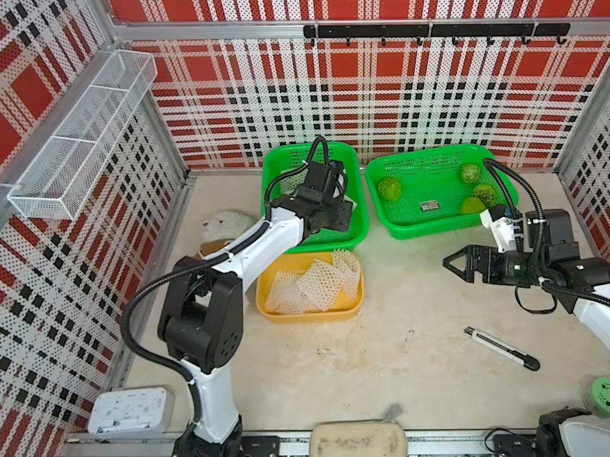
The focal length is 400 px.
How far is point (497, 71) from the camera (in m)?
1.034
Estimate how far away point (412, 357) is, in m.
0.872
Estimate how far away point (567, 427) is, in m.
0.634
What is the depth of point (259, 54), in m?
0.983
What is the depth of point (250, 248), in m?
0.565
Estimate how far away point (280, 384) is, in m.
0.840
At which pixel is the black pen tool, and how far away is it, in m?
(514, 353), 0.868 m
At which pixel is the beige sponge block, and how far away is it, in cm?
(343, 445), 72.6 cm
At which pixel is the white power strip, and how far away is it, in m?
(146, 411), 0.768 m
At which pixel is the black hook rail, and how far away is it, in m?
(558, 31), 0.900 m
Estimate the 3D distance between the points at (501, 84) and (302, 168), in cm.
63.6
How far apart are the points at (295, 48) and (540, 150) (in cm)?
78.9
